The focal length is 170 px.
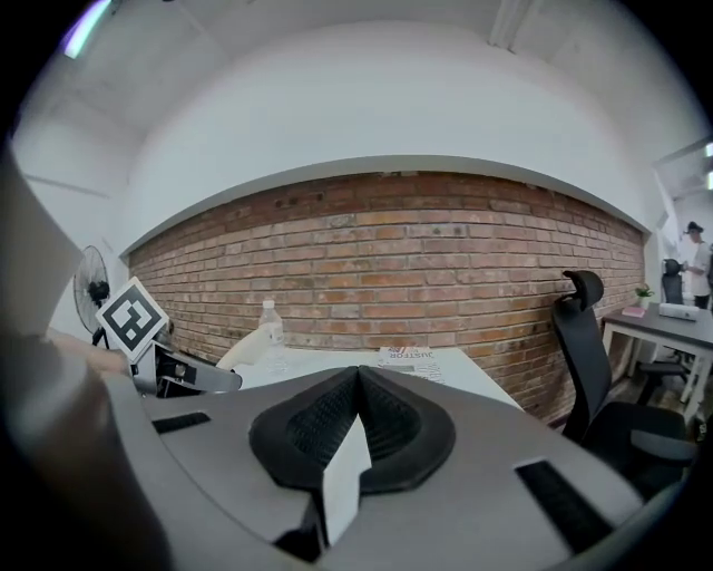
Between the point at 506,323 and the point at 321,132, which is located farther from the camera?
the point at 506,323

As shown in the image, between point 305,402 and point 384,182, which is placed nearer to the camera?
point 305,402

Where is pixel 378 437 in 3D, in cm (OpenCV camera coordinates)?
(1.2, 9.0, 7.8)

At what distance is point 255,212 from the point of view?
683 mm

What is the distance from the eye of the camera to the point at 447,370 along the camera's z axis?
43.5 centimetres

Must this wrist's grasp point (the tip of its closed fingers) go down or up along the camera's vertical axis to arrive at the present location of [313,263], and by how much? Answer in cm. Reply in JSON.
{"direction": "up", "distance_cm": 13.4}

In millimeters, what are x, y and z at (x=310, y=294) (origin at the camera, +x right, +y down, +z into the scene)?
(-191, 43, 656)

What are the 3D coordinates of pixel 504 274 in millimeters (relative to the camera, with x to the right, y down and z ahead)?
(585, -37, 550)

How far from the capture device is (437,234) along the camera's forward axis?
0.585 m

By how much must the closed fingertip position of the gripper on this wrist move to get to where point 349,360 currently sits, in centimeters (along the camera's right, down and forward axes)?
(-2.5, 21.8, 45.7)

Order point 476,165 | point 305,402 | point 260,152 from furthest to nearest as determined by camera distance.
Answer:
point 260,152 → point 476,165 → point 305,402

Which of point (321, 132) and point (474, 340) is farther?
point (474, 340)

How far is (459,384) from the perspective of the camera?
361 millimetres

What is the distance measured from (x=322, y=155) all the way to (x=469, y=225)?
0.601 m

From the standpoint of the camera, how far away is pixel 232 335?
2.366ft

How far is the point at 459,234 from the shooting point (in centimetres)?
57.3

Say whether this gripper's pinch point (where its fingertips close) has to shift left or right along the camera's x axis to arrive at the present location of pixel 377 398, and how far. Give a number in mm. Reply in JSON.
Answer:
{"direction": "right", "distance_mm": 18}

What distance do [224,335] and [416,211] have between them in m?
1.082

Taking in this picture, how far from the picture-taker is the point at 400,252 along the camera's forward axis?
1.987ft

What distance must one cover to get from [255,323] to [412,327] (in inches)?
26.96

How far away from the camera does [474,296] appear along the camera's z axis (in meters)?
0.571

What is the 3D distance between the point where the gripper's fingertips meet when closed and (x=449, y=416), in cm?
7.0

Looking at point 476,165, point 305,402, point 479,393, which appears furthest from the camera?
point 476,165

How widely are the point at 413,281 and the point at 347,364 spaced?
376mm

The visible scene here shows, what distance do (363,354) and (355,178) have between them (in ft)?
2.270

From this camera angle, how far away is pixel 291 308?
2.194ft

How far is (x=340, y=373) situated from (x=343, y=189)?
0.689 metres
